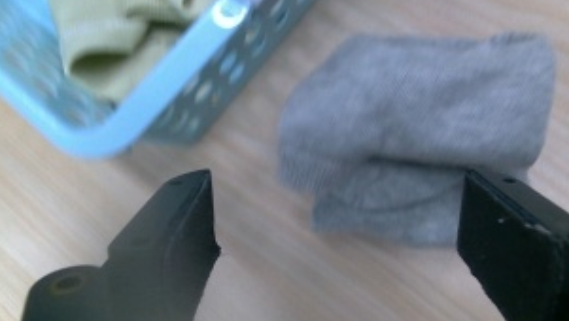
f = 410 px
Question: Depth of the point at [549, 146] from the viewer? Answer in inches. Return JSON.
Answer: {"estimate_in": 7.1}

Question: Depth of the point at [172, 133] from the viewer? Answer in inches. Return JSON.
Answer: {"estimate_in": 6.7}

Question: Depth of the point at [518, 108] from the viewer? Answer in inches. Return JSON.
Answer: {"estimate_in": 6.1}

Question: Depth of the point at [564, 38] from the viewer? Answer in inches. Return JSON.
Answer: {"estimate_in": 7.2}

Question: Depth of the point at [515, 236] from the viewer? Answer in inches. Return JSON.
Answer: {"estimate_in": 3.0}

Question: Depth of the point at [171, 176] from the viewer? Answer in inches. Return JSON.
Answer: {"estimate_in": 8.1}

